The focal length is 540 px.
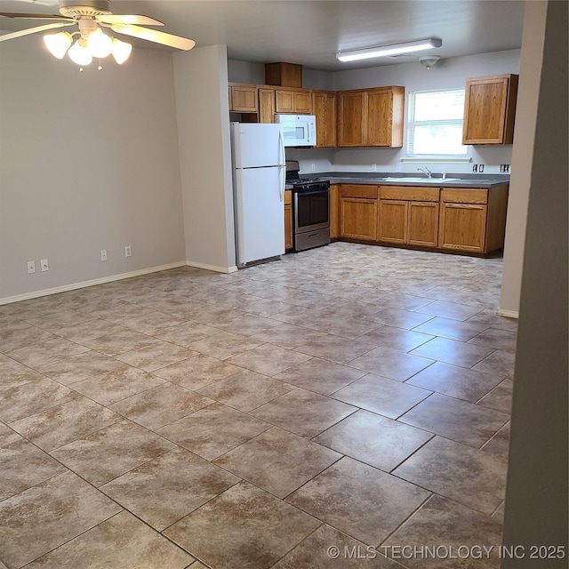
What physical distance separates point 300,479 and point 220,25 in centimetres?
392

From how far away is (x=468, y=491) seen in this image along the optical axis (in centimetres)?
221

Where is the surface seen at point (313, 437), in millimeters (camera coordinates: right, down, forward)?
(143, 759, 2652)

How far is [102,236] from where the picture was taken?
227 inches

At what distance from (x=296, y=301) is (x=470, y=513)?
3103 mm

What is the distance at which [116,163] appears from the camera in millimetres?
5777

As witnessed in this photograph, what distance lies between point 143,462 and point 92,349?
1.66m

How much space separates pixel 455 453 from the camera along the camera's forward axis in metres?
2.49

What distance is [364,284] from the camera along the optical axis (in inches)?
219

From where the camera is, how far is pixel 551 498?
0.71 m

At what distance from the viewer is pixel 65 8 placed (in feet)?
9.49

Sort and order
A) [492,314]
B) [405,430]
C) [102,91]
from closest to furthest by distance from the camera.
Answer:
1. [405,430]
2. [492,314]
3. [102,91]

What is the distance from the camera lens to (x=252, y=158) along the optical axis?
6172 millimetres

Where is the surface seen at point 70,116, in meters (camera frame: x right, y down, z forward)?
(-2.12, -1.67, 5.31)

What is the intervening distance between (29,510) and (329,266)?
472 cm

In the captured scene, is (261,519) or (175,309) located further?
(175,309)

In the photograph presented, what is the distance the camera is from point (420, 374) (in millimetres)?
3369

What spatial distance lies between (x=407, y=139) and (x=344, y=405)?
5.72m

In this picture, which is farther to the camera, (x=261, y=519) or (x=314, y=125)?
(x=314, y=125)

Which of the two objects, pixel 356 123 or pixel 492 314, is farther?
pixel 356 123

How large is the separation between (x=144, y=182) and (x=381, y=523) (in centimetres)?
493

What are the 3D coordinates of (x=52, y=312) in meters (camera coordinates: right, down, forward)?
(-2.10, 0.25, 4.83)

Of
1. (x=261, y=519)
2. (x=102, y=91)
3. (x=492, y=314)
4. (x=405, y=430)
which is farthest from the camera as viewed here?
(x=102, y=91)
